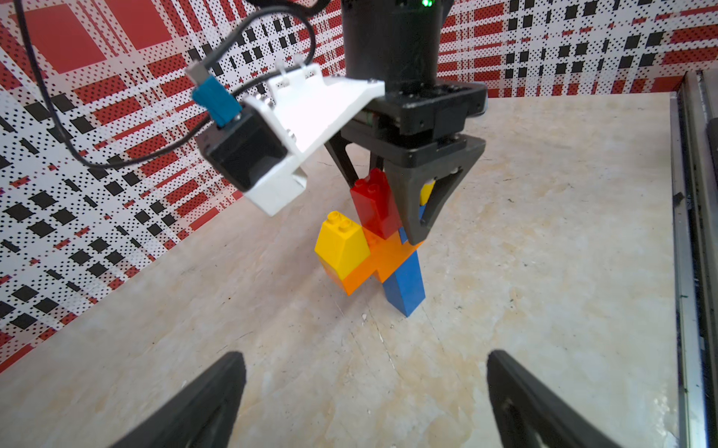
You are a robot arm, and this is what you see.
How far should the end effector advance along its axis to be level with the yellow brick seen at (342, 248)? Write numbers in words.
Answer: nine centimetres
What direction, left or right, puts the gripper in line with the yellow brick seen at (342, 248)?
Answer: left
